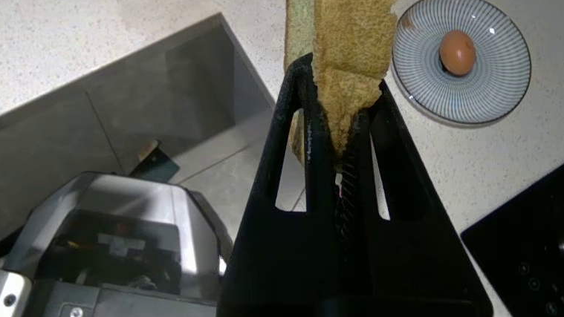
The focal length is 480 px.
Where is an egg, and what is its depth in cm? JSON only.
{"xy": [456, 50], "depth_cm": 60.3}
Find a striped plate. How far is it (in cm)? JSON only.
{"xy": [472, 99], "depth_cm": 61.5}
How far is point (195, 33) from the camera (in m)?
0.657
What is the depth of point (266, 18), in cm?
64.4
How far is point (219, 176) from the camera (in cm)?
144.6
